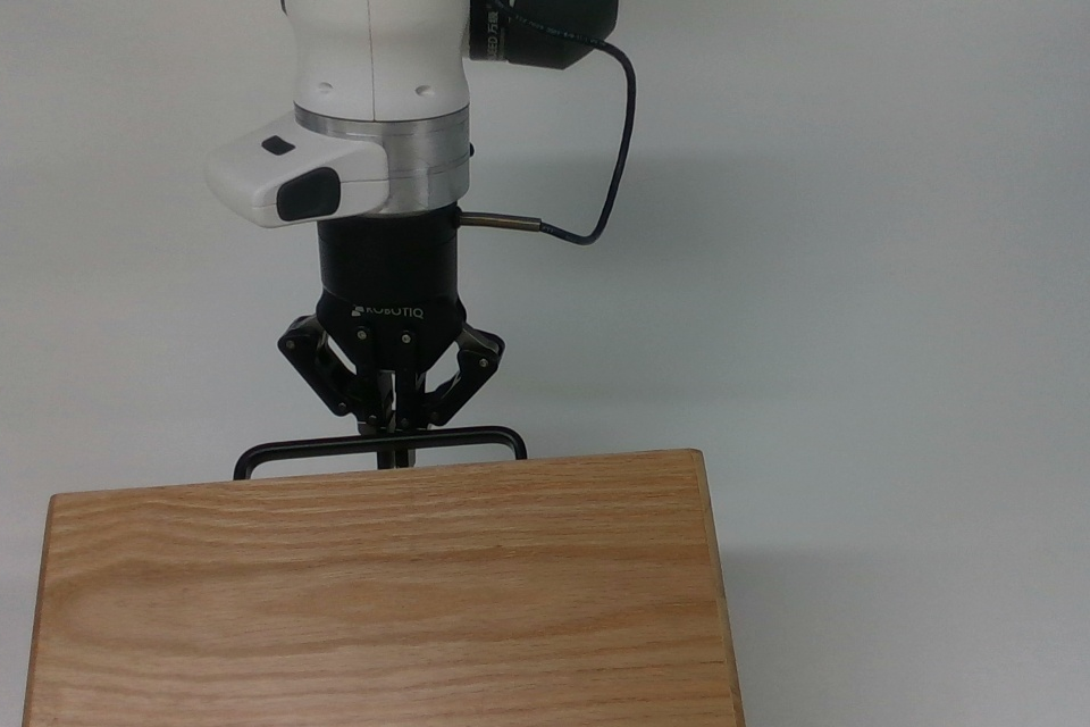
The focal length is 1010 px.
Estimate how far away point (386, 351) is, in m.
0.572
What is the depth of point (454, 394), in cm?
57.9
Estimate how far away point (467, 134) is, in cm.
51.2
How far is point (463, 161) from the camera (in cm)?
51.6
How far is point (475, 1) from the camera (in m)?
0.534
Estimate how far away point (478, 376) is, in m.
0.572
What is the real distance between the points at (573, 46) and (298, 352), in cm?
23.2
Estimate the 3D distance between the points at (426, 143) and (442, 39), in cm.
4.9
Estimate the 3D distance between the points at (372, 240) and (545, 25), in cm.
15.1
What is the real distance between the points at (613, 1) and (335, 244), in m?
0.201
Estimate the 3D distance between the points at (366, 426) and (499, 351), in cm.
9.3
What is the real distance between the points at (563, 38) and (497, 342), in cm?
17.2
